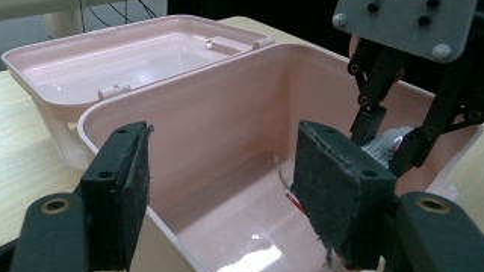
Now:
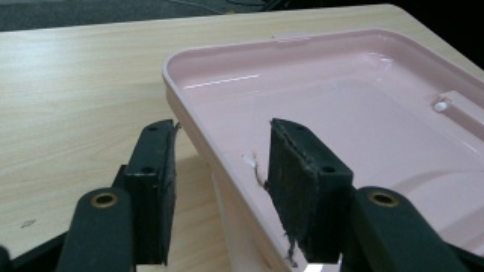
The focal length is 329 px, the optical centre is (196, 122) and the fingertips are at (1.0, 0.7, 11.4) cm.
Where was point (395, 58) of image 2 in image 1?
[187, 30]
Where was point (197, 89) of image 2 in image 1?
[37, 71]
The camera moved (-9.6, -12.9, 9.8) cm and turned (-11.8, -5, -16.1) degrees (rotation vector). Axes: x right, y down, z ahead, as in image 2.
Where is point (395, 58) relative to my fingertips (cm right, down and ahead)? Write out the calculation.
In image 1: (187, 30)
Lens distortion: small
With the camera's turn undone = (187, 30) rotated by (11.8, 5, 16.1) degrees = (254, -43)
Shift in x = 254 − 395 = -141 px
Pixels from centre = 254 − 196 = 58 px
Depth = (focal length × move right − pixels from centre × move ahead) / shift = (329 × (-9.6) − 58 × 9.8) / (-141) = (-3158.4 − 568.4) / (-141) = -3726.8 / (-141) = 26.4 cm
Right of the camera ≈ 16.1 cm
Down from the camera ≈ -5.3 cm
From the fingertips = (right, down, depth) − fingertips = (16.1, -5.3, 26.4) − (1.0, 0.7, 11.4) = (15.1, -6.0, 15.0) cm
Would the fingertips close on that exact spot? no
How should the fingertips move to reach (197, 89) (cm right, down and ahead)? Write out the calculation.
In image 1: (37, 71)
Lens distortion: small
With the camera's turn undone = (37, 71) rotated by (11.8, 5, 16.1) degrees = (92, -38)
Shift in y = -38 − 89 = -127 px
Pixels from centre = -38 − 122 = -160 px
Depth = (focal length × move down − pixels from centre × move ahead) / shift = (329 × (-12.9) − (-160) × 9.8) / (-127) = (-4244.1 − (-1568)) / (-127) = -2676.1 / (-127) = 21.1 cm
Right of the camera = (x − centre x) × depth / focal length = (197 − 196) × 21.1 / 329 = 0.1 cm
Down from the camera = (y − centre y) × depth / focal length = (89 − 122) × 21.1 / 329 = -2.1 cm
From the fingertips = (right, down, depth) − fingertips = (0.1, -2.1, 21.1) − (1.0, 0.7, 11.4) = (-0.9, -2.8, 9.7) cm
Would the fingertips close on that exact spot? no
